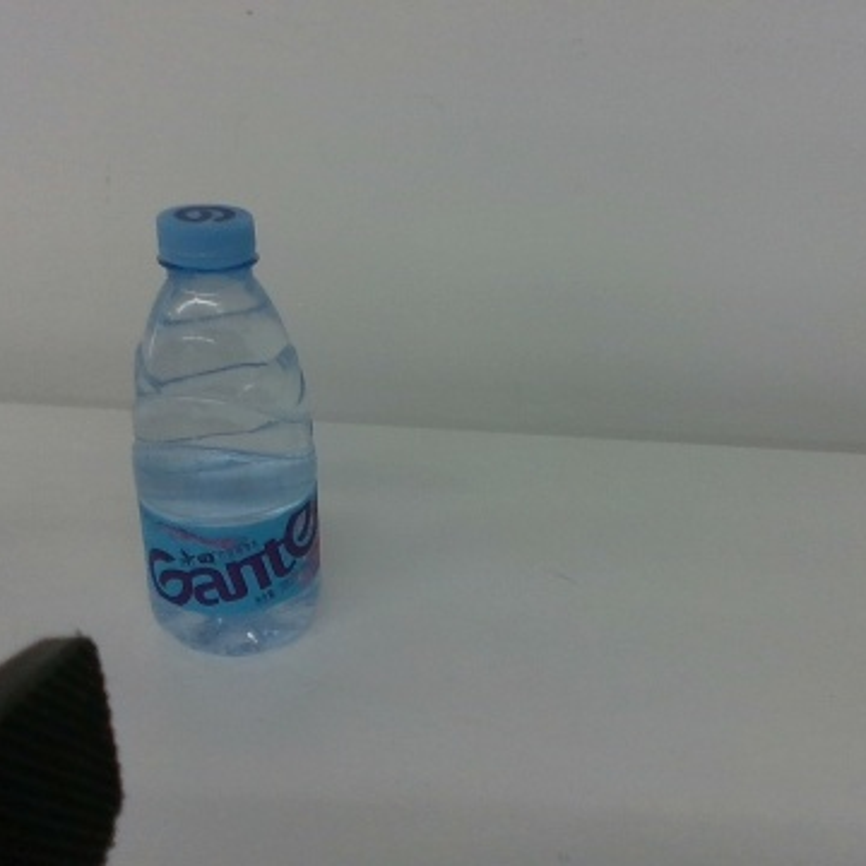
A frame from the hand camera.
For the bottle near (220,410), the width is 2.5 inches.
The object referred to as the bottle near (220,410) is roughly 6.7 inches long.
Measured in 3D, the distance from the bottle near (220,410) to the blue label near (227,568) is 2.4 inches.
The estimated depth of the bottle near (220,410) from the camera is 15.3 inches.
